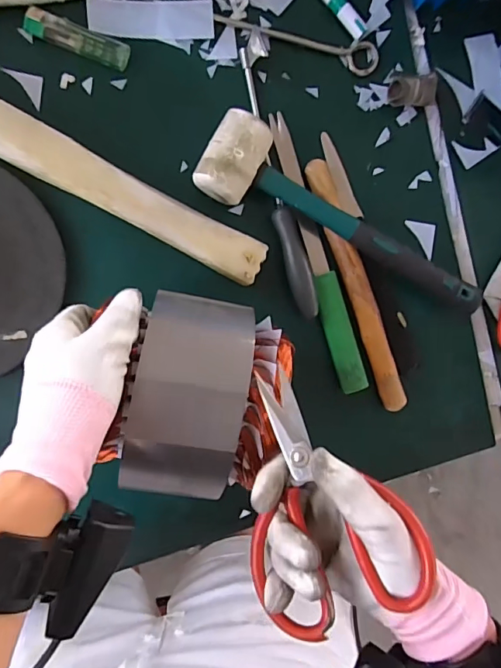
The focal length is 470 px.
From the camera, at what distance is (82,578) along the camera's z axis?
26.5cm

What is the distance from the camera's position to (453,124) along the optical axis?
0.454m

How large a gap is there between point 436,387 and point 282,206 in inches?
9.23

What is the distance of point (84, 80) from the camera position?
1.345 ft

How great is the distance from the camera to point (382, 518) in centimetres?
26.2

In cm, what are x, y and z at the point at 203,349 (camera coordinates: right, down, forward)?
(-3.1, 1.0, 30.8)

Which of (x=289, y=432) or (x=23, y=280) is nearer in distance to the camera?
(x=289, y=432)

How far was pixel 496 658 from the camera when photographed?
0.269 metres

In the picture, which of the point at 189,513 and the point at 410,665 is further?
the point at 189,513

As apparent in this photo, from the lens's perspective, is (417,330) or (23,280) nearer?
(23,280)

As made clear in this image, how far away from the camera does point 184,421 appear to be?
0.981 feet

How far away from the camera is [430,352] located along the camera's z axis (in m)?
0.455

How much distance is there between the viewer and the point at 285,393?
30.2cm

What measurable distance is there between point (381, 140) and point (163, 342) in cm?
30.5

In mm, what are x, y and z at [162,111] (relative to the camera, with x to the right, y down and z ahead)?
(-80, -202, 424)

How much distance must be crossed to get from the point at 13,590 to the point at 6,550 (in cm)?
1.9

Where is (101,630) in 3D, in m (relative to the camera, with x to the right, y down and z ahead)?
(-0.145, 0.288, 0.452)

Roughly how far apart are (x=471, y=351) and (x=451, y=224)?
5.11 inches

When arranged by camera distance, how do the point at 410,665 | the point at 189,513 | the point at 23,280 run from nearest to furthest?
the point at 410,665 → the point at 23,280 → the point at 189,513

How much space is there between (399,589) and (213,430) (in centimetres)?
14.1

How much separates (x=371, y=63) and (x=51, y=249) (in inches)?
13.44

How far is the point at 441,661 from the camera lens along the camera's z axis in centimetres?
27.5

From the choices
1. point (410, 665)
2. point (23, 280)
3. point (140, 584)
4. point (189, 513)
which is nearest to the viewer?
point (410, 665)
